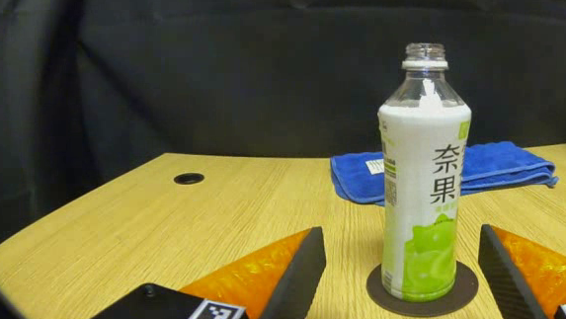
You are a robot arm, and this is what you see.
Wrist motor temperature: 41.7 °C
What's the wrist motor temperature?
41.7 °C

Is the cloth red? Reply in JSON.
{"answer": "no"}

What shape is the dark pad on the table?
The dark pad is round.

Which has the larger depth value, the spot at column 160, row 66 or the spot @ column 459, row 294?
spot at column 160, row 66

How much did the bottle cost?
I can't tell the bottle's price from the photo.

